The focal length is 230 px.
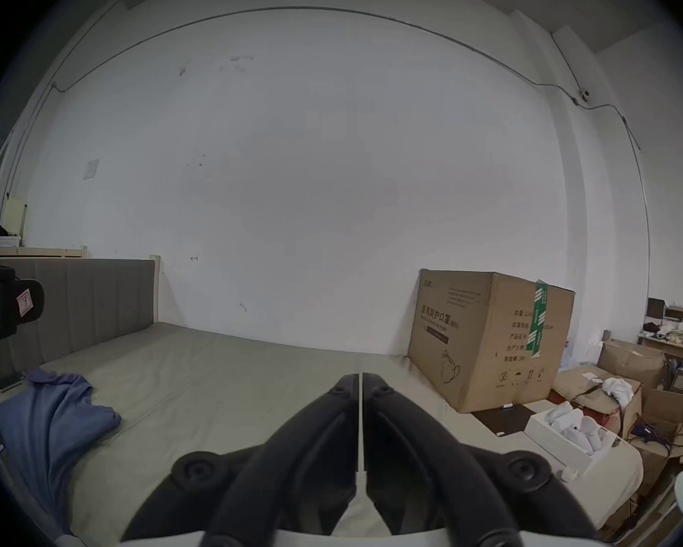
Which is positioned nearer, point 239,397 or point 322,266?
point 239,397

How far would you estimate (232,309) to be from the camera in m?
1.130

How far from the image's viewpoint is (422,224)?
1189 mm

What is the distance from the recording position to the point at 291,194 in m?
1.146

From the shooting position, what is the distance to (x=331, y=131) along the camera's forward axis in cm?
115.4

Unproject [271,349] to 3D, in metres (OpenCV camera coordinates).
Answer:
(-0.337, 0.360, 1.033)

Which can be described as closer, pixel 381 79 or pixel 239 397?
pixel 239 397

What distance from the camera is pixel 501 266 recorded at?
1199mm

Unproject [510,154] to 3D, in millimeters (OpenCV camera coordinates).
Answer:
(1170, -861, 1186)

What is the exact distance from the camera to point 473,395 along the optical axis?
0.613 meters

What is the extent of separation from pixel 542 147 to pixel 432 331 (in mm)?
1805

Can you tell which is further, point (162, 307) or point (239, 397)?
point (162, 307)

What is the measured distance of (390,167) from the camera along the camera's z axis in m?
1.177

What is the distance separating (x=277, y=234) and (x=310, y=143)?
544mm

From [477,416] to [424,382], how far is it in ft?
0.971

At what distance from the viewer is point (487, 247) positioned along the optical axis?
119.6 centimetres

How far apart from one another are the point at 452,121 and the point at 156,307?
2.153 meters

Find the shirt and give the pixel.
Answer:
(51, 424)
